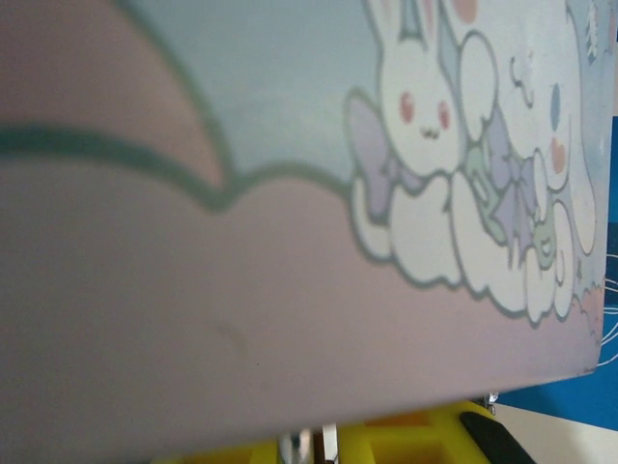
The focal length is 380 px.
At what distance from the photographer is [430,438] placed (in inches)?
2.26

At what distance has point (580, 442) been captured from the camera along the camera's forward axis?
469mm

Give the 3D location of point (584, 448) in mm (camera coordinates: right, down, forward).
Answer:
(339, 269, 465)

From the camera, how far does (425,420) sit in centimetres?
6.1

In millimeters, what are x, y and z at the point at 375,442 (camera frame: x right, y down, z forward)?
(10, 33, 58)

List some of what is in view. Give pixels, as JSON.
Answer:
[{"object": "box", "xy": [291, 291]}]

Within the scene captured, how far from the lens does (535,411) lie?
49.5 centimetres

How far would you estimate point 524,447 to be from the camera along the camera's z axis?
490mm

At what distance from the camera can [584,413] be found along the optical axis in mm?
474

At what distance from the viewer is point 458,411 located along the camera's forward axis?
6.4 cm

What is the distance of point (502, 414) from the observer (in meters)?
0.51
